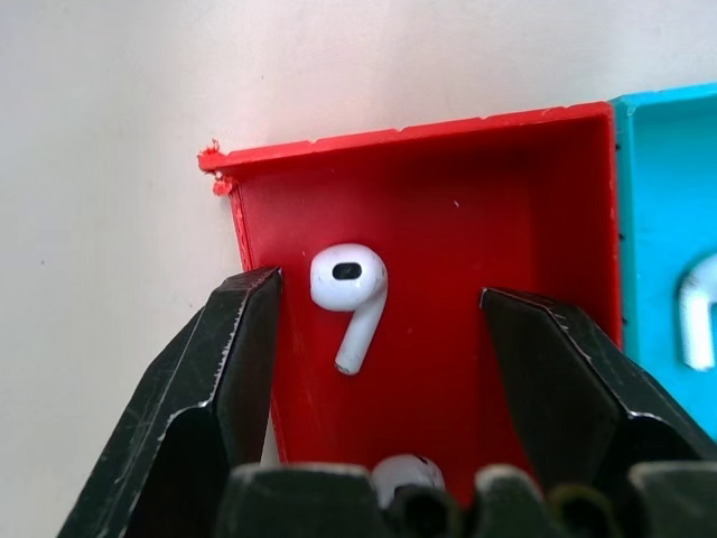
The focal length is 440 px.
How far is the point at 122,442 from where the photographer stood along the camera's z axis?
55 mm

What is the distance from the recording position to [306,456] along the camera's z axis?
0.110 meters

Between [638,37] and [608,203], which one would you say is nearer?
[608,203]

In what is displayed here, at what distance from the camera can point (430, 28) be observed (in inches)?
3.94

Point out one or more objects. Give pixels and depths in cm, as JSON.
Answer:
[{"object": "red tray", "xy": [493, 202], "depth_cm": 10.1}, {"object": "earbud", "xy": [348, 285], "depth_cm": 9.3}]

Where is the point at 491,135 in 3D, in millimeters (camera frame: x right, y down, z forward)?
(25, -24, 79)

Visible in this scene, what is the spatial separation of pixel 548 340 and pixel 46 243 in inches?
4.51

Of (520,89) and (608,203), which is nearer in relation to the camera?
(608,203)

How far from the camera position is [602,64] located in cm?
10.0

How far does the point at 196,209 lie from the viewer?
105mm

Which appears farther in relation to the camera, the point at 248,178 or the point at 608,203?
the point at 248,178

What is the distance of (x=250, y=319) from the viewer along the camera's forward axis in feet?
0.238

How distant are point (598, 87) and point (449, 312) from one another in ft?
0.202

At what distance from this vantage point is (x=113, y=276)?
0.356 ft

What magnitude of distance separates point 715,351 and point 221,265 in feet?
0.387

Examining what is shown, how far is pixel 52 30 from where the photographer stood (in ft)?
0.332

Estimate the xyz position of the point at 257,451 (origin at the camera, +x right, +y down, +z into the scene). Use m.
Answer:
(-0.016, 0.030, 0.073)

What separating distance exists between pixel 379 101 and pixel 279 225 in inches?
1.45
